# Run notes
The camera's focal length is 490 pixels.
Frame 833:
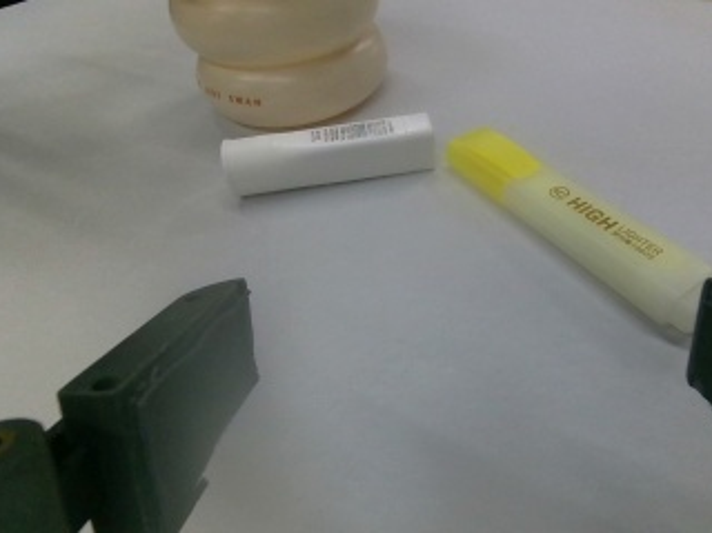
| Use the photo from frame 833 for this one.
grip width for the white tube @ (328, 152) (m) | 0.023 |
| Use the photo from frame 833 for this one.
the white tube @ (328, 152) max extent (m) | 0.086 |
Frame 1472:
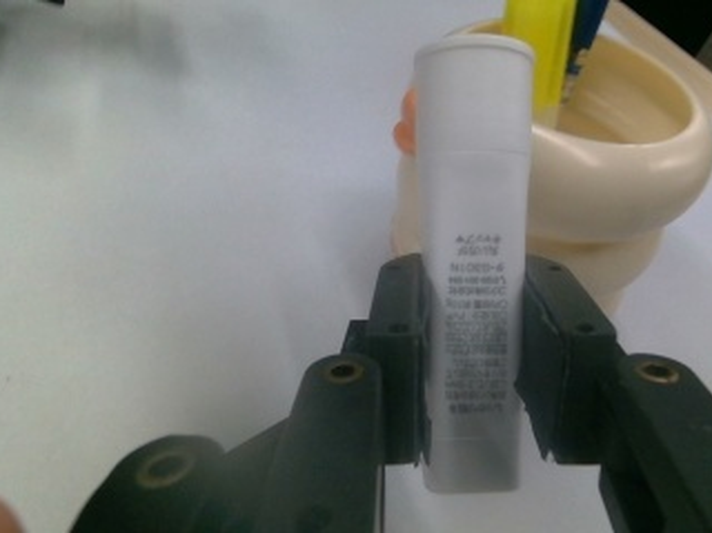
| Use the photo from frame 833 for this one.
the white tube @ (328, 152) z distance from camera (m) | 0.198 |
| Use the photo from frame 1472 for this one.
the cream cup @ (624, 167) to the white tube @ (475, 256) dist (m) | 0.075 |
